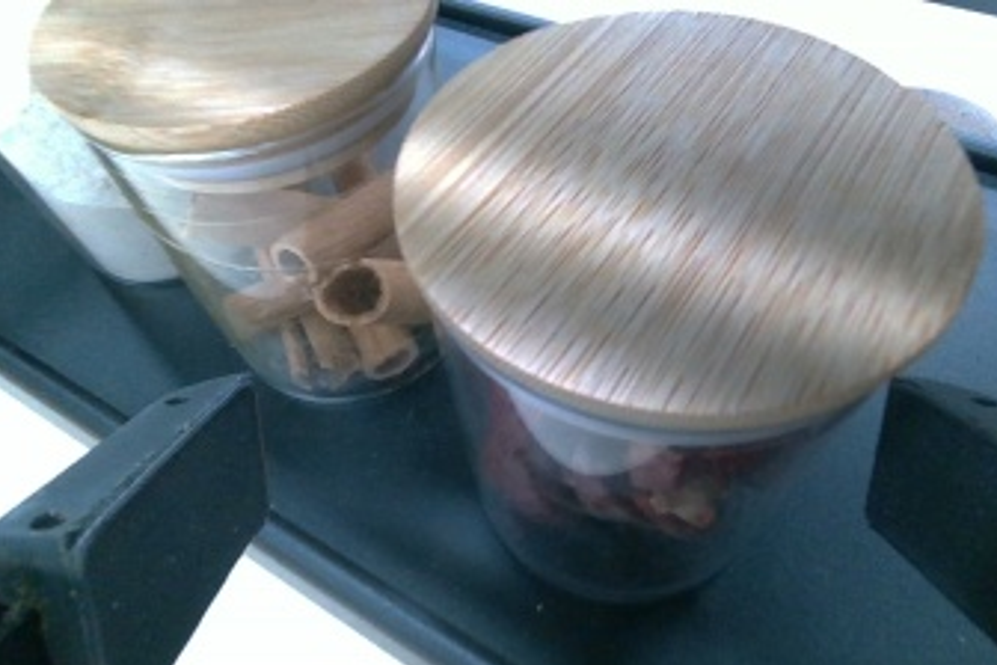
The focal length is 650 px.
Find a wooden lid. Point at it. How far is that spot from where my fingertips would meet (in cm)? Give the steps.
Where the fingertips would meet: at (556, 405), depth ≈ 11.2 cm
Wooden lid: at (689, 209), depth ≈ 7.4 cm
Forward = object depth - fingertip depth = 7.4 - 11.2 = -3.8 cm
Right of the fingertips ≈ 1.2 cm
Down from the fingertips ≈ -2.5 cm
Total distance = √(forward² + right² + down²) = √((-3.8)² + 1.2² + (-2.5)²) = 4.7 cm
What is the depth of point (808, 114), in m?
0.082
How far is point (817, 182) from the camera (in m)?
0.076
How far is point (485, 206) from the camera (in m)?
0.076
